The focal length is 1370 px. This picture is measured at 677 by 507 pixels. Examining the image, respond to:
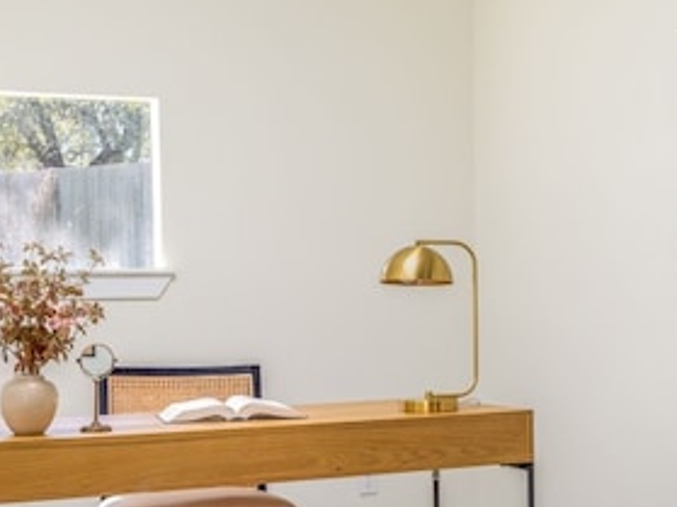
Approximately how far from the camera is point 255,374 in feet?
14.2

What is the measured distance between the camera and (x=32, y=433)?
117 inches

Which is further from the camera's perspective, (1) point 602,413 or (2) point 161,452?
(1) point 602,413

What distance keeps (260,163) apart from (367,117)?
469mm

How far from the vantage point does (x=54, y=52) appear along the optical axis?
4.58 metres

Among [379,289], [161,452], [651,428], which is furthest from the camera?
[379,289]

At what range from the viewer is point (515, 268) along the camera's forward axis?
16.5ft

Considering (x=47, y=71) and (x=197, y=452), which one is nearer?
(x=197, y=452)

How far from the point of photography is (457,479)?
206 inches

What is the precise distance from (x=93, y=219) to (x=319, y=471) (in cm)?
182

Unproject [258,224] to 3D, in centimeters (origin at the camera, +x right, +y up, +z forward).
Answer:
(-28, 10, 489)

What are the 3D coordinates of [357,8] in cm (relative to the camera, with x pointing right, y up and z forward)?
(7, 90, 509)

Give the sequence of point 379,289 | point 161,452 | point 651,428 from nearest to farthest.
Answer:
point 161,452 < point 651,428 < point 379,289

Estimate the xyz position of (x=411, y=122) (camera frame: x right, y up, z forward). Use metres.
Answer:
(0.28, 0.49, 5.18)

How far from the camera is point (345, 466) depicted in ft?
10.5

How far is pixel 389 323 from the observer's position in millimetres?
5116

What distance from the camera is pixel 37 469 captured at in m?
2.89

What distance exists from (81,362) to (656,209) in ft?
6.49

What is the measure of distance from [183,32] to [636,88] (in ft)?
5.12

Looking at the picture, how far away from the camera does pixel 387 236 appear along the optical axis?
512 cm

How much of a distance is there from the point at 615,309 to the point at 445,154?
105cm

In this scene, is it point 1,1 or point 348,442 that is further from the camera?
point 1,1

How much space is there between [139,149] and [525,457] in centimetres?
193
